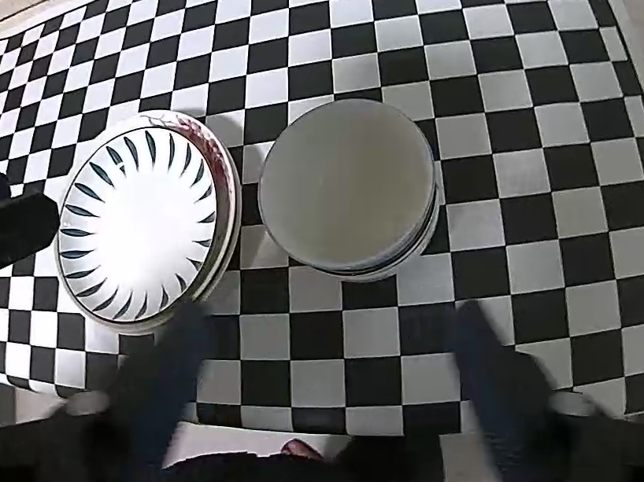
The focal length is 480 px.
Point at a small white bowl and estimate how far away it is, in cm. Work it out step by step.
Pixel: (346, 193)
Edge pixels: (293, 257), (409, 119)
Span in the image = sqrt((409 - 293)**2 + (257 - 119)**2) = 180 px
Physical span ~ 10.9 cm
Depth = focal length * physical span / span in the image = 480 * 10.9 / 180 = 29.1 cm
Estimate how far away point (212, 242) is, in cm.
35.9
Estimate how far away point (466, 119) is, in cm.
38.8
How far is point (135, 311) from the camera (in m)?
0.37
